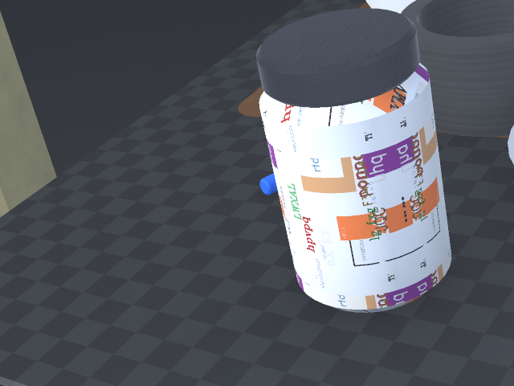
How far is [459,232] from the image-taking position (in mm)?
401

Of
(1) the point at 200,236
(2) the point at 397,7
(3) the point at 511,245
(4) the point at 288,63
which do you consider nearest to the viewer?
(4) the point at 288,63

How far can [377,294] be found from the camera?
353mm

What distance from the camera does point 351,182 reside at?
1.087 feet

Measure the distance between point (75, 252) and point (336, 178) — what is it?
16.7 centimetres

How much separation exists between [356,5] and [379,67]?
1.222ft

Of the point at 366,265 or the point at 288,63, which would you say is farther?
the point at 366,265

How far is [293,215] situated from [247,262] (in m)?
0.066

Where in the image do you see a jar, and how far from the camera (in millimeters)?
[356, 158], 326 millimeters

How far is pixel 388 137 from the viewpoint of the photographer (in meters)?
0.325

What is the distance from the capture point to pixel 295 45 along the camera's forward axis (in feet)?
1.107

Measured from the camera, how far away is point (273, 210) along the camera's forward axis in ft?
1.469

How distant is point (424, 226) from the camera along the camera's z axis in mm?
348

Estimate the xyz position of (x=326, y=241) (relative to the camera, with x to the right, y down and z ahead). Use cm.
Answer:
(2.5, 1.8, 34.7)

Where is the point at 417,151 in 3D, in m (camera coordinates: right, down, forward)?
(0.056, -0.014, 0.335)

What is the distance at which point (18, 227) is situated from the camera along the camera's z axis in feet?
1.588

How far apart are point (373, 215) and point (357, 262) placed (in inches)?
0.81

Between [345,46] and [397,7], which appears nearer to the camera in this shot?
[345,46]
